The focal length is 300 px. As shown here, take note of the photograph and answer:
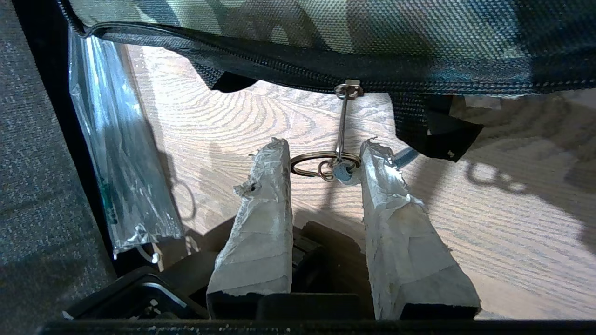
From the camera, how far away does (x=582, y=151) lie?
220 millimetres

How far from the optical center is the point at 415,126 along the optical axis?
6.24 inches

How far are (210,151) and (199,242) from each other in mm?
243

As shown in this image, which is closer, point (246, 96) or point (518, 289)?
point (518, 289)

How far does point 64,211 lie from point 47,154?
118 millimetres

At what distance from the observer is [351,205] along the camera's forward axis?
0.358m

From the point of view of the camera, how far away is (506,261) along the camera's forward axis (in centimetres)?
28.2

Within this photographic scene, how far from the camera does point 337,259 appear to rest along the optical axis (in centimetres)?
40.6

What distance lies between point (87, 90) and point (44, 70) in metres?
0.068

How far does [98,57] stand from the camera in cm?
47.5

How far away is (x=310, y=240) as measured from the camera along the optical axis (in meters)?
0.381

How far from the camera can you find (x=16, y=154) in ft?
1.555

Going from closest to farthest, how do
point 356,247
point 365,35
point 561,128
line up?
point 365,35, point 561,128, point 356,247

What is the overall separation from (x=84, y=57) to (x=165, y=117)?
0.149 meters

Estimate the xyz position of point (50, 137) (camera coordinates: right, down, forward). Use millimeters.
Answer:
(-424, -55, 505)

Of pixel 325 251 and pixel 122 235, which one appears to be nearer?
pixel 325 251

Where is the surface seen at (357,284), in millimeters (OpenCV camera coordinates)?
(78, 157, 405)
